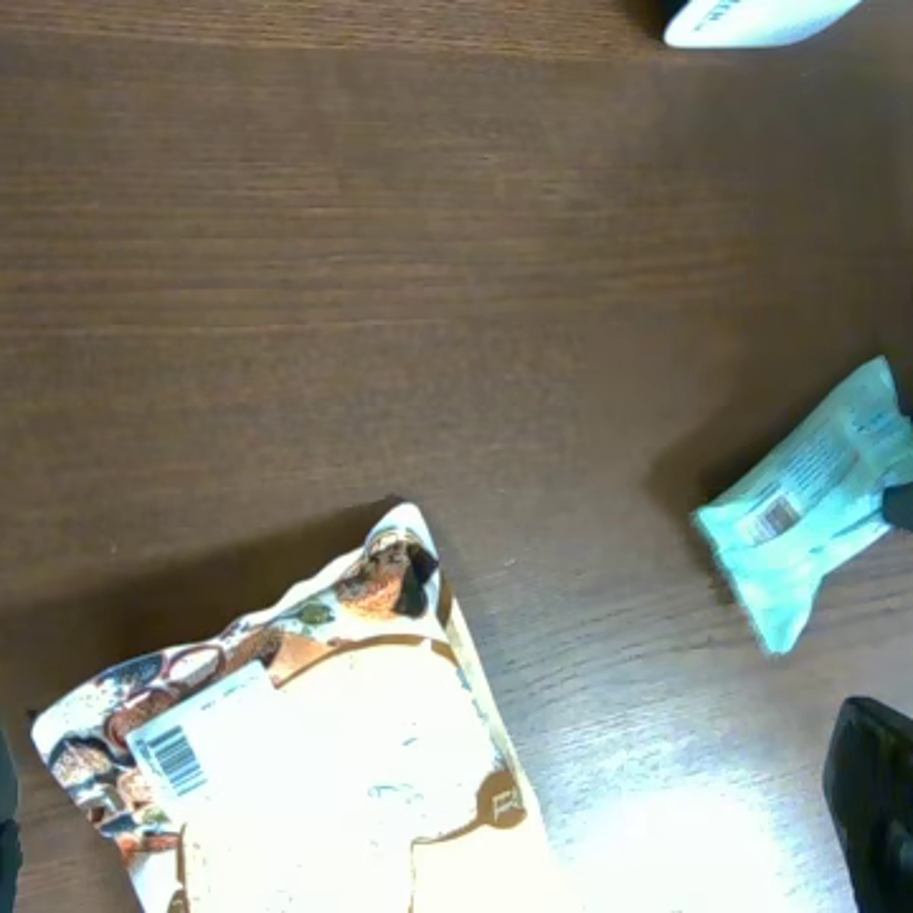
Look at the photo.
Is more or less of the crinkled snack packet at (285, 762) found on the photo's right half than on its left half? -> less
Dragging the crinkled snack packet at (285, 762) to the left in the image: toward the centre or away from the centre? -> away from the centre
